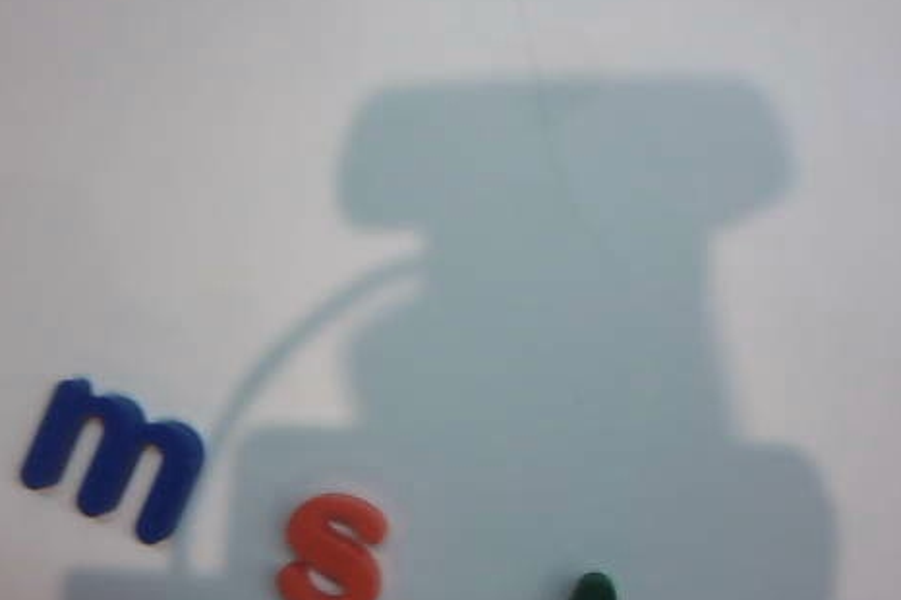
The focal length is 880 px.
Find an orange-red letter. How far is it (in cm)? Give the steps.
Location: (339, 556)
Opposite edges: (295, 553), (376, 562)
Size in the image = sqrt((376 - 295)^2 + (562 - 553)^2) = 81 px
Physical size ≈ 1.6 cm
Depth = focal length * physical size / size in the image = 880 * 1.6 / 81 = 17.4 cm
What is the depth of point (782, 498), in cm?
16.1
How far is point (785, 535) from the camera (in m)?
0.161
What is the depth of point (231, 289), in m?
0.176
